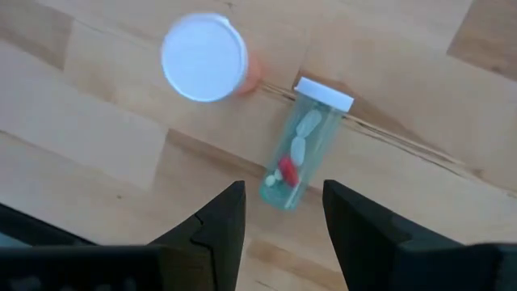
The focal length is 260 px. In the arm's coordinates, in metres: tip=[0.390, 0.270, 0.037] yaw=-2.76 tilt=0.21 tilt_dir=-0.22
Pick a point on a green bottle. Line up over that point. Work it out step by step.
Green bottle: pixel (300, 153)
Going straight down, the gripper lands at: (294, 163)
Error right in the picture ≈ 0.004 m
Error up in the picture ≈ 0.006 m
Picture right, in the arm's axes = (cos(yaw), sin(yaw)) = (cos(-2.76), sin(-2.76)) = (-0.928, -0.372)
Picture up, in the arm's axes = (-sin(yaw), cos(yaw)) = (0.372, -0.928)
Move = error right · picture right + error up · picture up = 0.004 · (-0.928, -0.372) + 0.006 · (0.372, -0.928) = (-0.001, -0.007) m
Target = tip + move = (0.390, 0.270) + (-0.001, -0.007) = (0.389, 0.263) m
Length of the move = √((-0.001)² + (-0.007)²) = 0.007 m
Lined up already (within 0.02 m)? 0.007 < 0.02, so yes
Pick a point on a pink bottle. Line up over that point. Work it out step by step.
Pink bottle: pixel (208, 58)
Going straight down, the gripper lands at: (294, 163)
Error right in the picture ≈ -0.023 m
Error up in the picture ≈ 0.051 m
Picture right, in the arm's axes = (cos(yaw), sin(yaw)) = (cos(-2.76), sin(-2.76)) = (-0.928, -0.372)
Picture up, in the arm's axes = (-sin(yaw), cos(yaw)) = (0.372, -0.928)
Move = error right · picture right + error up · picture up = -0.023 · (-0.928, -0.372) + 0.051 · (0.372, -0.928) = (0.040, -0.039) m
Target = tip + move = (0.390, 0.270) + (0.040, -0.039) = (0.430, 0.231) m
Length of the move = √(0.040² + (-0.039)²) = 0.056 m
Lined up already (within 0.02 m)? 0.056 ≥ 0.02, so no
